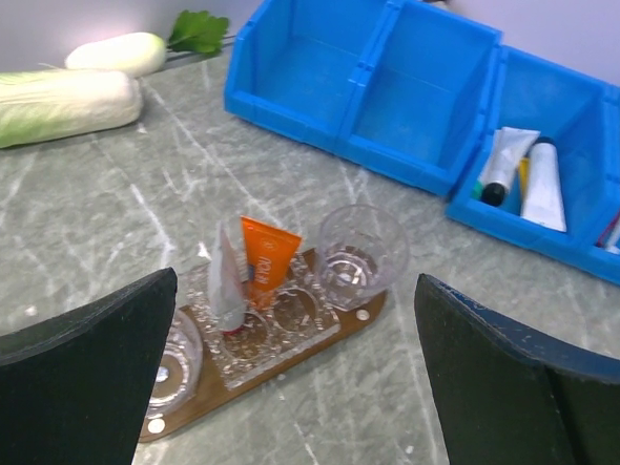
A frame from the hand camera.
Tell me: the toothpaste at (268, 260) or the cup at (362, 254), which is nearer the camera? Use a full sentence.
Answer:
In the depth comparison of the toothpaste at (268, 260) and the cup at (362, 254), the closer one is the toothpaste.
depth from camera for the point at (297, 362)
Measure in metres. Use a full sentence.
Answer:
Looking through the camera, the point at (297, 362) is about 0.403 metres away.
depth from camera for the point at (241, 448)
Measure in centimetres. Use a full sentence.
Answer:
In camera coordinates, the point at (241, 448) has a depth of 37.7 centimetres.
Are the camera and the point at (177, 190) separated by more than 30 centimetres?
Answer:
Yep.
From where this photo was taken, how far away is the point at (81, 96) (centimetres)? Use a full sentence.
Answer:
The z-distance from the camera to the point at (81, 96) is 46.5 centimetres.
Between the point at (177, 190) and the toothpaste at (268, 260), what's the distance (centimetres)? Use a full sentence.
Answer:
From the point at (177, 190) to the toothpaste at (268, 260) it is 23.0 centimetres.
